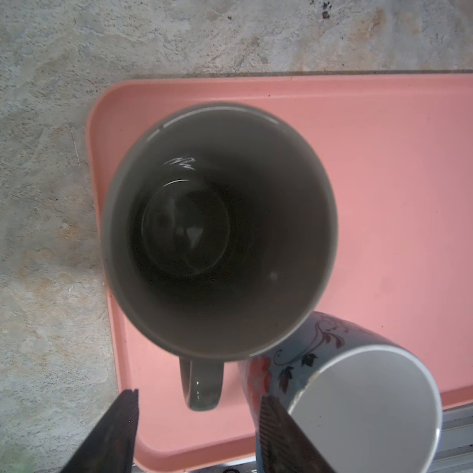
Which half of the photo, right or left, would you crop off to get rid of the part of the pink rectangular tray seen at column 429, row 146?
right

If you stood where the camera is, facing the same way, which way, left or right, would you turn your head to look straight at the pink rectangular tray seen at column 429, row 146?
right

